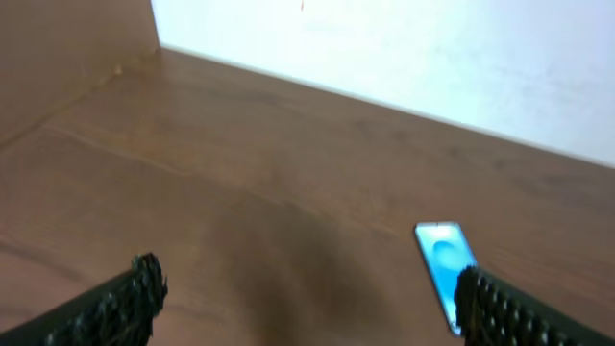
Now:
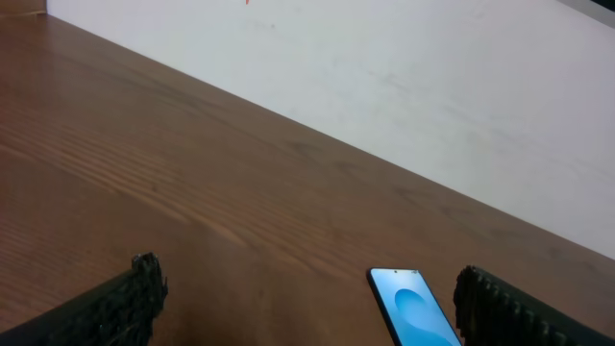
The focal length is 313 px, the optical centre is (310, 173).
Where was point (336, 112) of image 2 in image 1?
[392, 86]
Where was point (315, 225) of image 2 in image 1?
[374, 195]
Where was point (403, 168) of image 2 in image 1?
[459, 126]
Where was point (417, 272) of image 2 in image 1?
[456, 224]
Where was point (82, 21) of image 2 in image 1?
[183, 46]
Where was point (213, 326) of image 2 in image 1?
[310, 269]
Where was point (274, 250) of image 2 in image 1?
[344, 218]
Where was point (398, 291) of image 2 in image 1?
[435, 243]
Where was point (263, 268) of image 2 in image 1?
[337, 232]
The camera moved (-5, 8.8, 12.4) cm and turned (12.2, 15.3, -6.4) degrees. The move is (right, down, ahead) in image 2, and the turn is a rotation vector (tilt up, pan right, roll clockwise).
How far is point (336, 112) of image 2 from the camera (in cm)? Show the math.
In image 1: (392, 86)
Lens distortion: small
With the camera's turn undone = (392, 86) rotated by (-12.2, -15.3, 6.4) degrees = (310, 161)
Parallax in y = 161 - 112 = 49 px
Pixels from centre = 161 - 173 = -12 px
Depth = (focal length * move down - pixels from centre * move ahead) / parallax = (313 * 8.8 - (-12) * 12.4) / 49 = (2754.4 - (-148.8)) / 49 = 2903.2 / 49 = 59.2 cm
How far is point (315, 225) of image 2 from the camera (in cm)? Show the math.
In image 1: (374, 195)
Lens distortion: small
With the camera's turn undone = (374, 195) rotated by (-12.2, -15.3, 6.4) degrees = (283, 266)
Parallax in y = 266 - 225 = 41 px
Pixels from centre = 266 - 173 = 93 px
Depth = (focal length * move down - pixels from centre * move ahead) / parallax = (313 * 8.8 - 93 * 12.4) / 41 = (2754.4 - 1153.2) / 41 = 1601.2 / 41 = 39.1 cm
